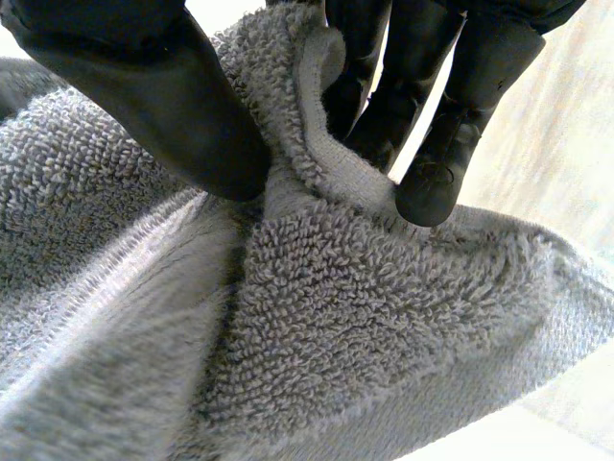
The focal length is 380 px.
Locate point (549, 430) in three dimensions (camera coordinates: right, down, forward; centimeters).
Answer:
(29.9, 24.8, 45.6)

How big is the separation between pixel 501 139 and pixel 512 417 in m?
0.359

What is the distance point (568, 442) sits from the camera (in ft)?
1.455

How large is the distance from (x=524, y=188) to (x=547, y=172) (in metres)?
0.032

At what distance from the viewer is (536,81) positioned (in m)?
0.484

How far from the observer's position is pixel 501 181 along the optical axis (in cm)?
50.7

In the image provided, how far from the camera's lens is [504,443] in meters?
0.404

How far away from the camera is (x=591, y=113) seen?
0.447 meters

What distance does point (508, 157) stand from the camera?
1.650ft

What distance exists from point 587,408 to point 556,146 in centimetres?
31.3

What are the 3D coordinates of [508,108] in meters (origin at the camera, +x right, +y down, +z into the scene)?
(0.277, -0.161, 0.505)

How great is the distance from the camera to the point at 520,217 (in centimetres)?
49.0

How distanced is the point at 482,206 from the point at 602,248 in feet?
0.467

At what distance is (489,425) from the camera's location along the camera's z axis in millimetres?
432

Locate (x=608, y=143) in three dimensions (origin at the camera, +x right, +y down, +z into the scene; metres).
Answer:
(0.356, -0.098, 0.436)

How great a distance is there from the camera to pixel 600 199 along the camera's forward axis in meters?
0.439
